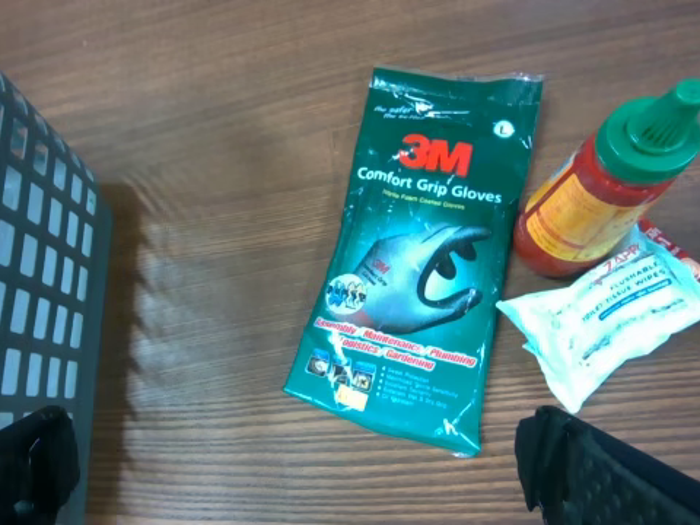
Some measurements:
The green ribbed lid seen at (x=648, y=140) is the target. How far do I shift sideways and vertically to align in millimetres?
For the TCP to aim directly at the green ribbed lid seen at (x=648, y=140), the required in-plane correction is 156 millimeters to the right and 29 millimeters up.
Camera view: the white packet seen at (x=597, y=323) left or right of the gripper?
To bring the tool in line with the white packet seen at (x=597, y=323), nudge it right.
Is the gripper more to the left than the bottle seen at (x=584, y=210) is?
Yes.
How far past the fingertips, in the pointing direction, is the bottle seen at (x=584, y=210) in millimetres?
The forward distance from the fingertips along the gripper's axis to the bottle seen at (x=584, y=210) is 176 millimeters.
